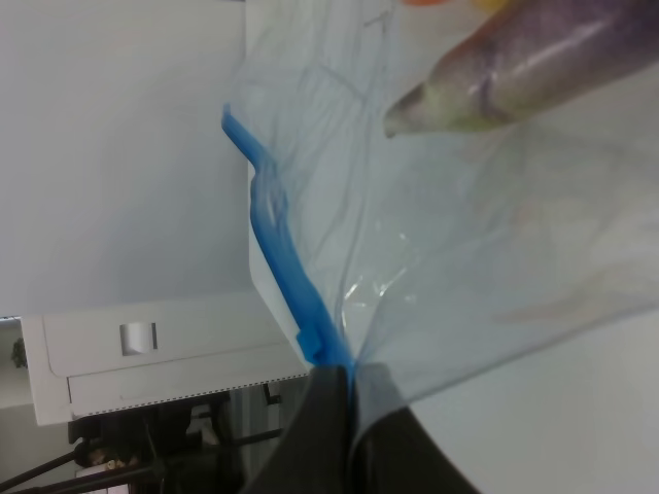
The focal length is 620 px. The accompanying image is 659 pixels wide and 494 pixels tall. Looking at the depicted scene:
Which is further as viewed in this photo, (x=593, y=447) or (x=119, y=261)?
(x=119, y=261)

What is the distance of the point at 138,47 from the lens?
2.029 feet

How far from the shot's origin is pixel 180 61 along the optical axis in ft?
2.088

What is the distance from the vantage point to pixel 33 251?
28.36 inches

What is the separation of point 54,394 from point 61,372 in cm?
6.7

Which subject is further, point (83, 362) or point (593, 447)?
point (83, 362)

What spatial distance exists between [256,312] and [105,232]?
0.526m

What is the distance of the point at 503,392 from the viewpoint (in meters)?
0.288

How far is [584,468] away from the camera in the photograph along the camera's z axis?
0.798ft

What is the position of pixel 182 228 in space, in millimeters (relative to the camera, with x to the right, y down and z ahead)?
(-176, -27, 756)

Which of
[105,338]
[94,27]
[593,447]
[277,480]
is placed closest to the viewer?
[277,480]

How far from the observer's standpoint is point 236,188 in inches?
29.14

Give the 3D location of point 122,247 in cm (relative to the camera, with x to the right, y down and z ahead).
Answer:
(-24.7, -0.4, 74.9)

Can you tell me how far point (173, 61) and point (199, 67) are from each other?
26 millimetres

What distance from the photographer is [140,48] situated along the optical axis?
2.033ft

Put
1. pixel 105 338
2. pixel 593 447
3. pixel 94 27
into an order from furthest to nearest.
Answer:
1. pixel 105 338
2. pixel 94 27
3. pixel 593 447

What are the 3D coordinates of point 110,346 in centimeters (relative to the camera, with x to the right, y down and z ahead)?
(-41.4, 18.2, 119.2)

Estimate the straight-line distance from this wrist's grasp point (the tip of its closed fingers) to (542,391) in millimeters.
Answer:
169

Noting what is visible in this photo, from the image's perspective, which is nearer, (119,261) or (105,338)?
(119,261)

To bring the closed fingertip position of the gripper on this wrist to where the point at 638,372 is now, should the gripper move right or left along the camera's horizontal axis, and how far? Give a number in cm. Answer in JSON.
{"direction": "right", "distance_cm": 10.1}

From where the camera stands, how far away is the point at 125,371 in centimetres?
123.0

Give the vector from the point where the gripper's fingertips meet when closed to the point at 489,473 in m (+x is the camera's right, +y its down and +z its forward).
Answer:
(0.073, 0.077, 0.182)

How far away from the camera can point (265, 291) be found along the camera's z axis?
27.38 inches

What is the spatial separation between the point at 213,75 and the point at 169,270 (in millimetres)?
260

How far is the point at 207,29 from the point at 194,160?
0.480 ft

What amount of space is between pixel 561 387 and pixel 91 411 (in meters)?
1.196

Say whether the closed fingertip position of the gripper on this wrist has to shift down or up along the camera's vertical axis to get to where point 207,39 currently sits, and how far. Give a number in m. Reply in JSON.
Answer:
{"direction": "up", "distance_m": 0.244}
